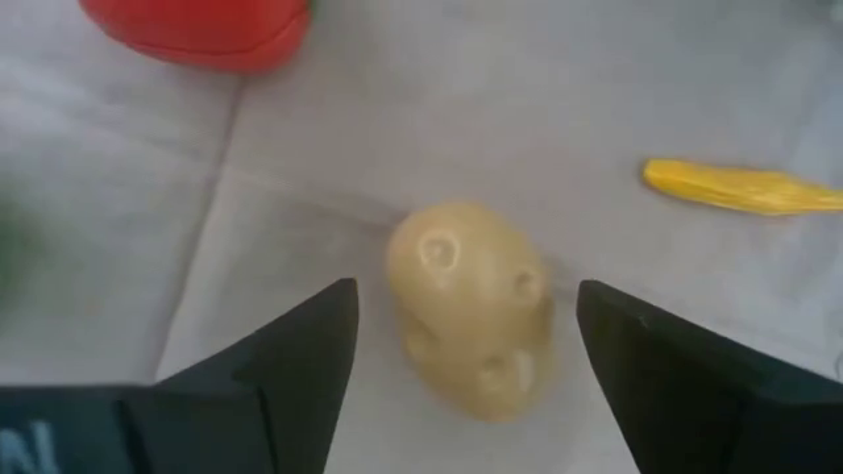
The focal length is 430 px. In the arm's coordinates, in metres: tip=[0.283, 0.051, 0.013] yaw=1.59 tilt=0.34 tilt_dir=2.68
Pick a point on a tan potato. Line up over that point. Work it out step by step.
Tan potato: pixel (466, 274)
Spot straight below the gripper: (462, 310)
Gap right in the picture: about 0.000 m
Gap up in the picture: about 0.009 m
Picture right, in the arm's axes = (cos(yaw), sin(yaw)) = (cos(1.59), sin(1.59)) = (-0.019, 1.000)
Picture up, in the arm's axes = (-sin(yaw), cos(yaw)) = (-1.000, -0.019)
Move = gap right * picture right + gap up * picture up = 0.000 * (-0.019, 1.000) + 0.009 * (-1.000, -0.019) = (-0.009, 0.000) m
New position = tip + move = (0.283, 0.051) + (-0.009, 0.000) = (0.274, 0.051) m
Distance to move = sqrt((-0.009)^2 + 0.000^2) = 0.009 m
Lined up before moving (within 0.02 m)? 0.009 < 0.02, so yes
